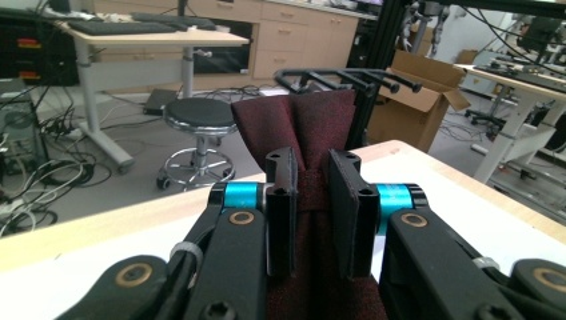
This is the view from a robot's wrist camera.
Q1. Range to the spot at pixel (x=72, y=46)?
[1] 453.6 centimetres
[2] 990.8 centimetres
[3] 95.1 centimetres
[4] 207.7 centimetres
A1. 4

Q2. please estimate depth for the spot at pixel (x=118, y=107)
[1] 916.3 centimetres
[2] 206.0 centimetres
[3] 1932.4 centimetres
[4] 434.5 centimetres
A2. 2

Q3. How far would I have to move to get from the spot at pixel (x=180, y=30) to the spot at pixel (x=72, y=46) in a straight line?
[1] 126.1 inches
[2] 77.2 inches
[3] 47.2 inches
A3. 3

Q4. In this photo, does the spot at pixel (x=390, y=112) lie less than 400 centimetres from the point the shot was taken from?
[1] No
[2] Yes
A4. 2

